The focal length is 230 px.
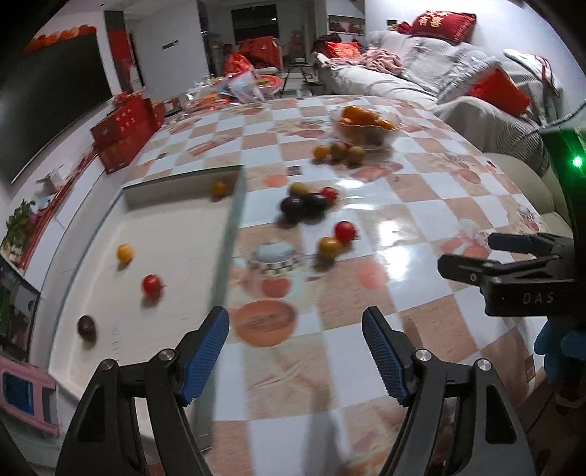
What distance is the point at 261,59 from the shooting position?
1860 mm

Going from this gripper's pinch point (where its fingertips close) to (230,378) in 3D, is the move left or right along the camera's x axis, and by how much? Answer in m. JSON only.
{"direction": "left", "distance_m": 0.050}

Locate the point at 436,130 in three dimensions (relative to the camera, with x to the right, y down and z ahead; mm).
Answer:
(330, -281, 401)

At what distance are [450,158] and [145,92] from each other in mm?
3281

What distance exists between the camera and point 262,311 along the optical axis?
0.603ft

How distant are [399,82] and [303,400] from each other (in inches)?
69.81

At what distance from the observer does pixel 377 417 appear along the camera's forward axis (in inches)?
4.76

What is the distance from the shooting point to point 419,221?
0.233 m

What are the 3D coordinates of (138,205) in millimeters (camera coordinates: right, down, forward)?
(-247, -71, 288)

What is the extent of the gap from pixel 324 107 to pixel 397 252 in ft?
1.439

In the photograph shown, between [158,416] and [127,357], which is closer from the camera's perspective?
[158,416]

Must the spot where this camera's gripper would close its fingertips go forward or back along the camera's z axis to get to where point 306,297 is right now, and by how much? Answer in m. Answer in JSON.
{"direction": "forward", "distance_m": 0.059}

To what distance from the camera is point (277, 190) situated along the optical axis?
10.96 inches

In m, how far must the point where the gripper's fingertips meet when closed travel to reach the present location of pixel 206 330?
0.056

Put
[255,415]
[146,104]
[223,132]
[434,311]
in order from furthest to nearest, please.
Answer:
[146,104]
[223,132]
[434,311]
[255,415]

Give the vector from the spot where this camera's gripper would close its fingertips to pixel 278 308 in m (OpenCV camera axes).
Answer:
(-0.014, 0.014, 0.054)

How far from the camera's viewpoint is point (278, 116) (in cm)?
44.9

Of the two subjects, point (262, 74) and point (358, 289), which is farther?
point (262, 74)

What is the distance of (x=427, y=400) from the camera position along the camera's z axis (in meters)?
0.050

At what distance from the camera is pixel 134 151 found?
173.5cm

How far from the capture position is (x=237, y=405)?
0.134 meters

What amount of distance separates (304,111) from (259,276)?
17.02 inches

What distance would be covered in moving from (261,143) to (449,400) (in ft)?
1.438

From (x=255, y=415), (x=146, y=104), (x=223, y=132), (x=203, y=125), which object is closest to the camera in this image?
(x=255, y=415)

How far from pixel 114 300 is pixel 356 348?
0.249 metres

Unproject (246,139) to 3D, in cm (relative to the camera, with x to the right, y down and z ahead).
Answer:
(-9.3, -21.1, 38.4)
